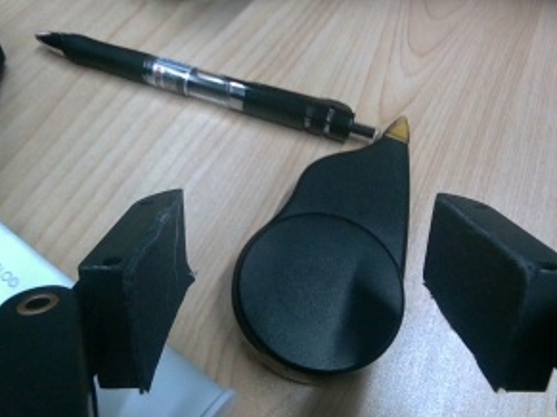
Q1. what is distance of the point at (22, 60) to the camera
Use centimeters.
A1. 17.7 cm.

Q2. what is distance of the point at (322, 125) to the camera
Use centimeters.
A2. 16.0 cm.

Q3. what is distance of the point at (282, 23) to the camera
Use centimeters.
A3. 19.6 cm.

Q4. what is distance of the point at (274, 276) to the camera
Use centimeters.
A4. 11.8 cm.

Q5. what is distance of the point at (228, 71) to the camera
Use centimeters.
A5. 17.9 cm.

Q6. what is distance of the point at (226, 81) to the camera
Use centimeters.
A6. 16.3 cm.

